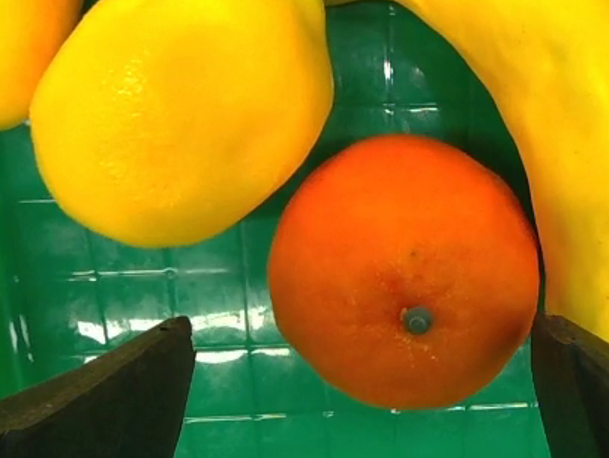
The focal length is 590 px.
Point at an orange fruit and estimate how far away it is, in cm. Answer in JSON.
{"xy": [404, 262], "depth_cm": 13.5}
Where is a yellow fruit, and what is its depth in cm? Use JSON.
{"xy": [183, 99], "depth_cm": 12.9}
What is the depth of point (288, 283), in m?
0.15
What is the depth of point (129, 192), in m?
0.14
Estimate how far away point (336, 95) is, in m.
0.19
